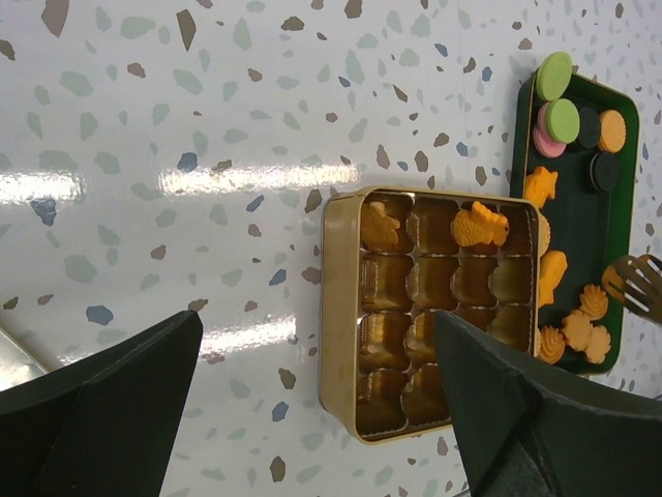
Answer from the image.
Prompt: If I poke the orange cookie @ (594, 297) on its right side, will it slide toward the centre of the photo?
Response: yes

Prompt: To shove the orange cookie toward the middle of the image, which side of it do you press on, left or right?
Response: right

